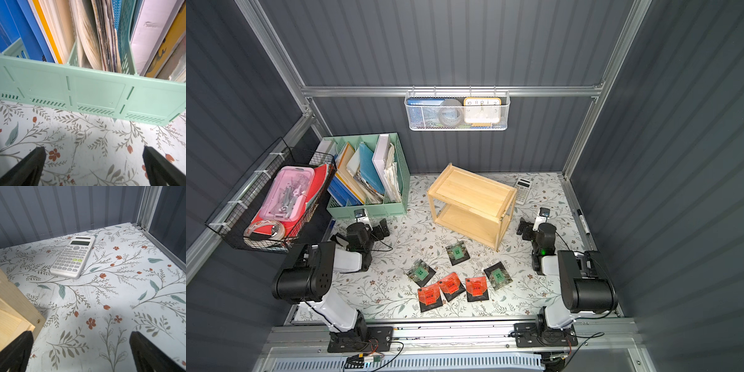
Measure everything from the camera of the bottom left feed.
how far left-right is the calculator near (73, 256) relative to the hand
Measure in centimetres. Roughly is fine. About 3cm left, I think.
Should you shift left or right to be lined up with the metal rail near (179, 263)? Right for the metal rail near (179, 263).
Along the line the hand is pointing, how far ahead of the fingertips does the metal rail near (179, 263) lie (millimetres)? 174mm ahead.
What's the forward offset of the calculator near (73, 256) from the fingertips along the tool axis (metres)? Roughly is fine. I'd say 0.22m.
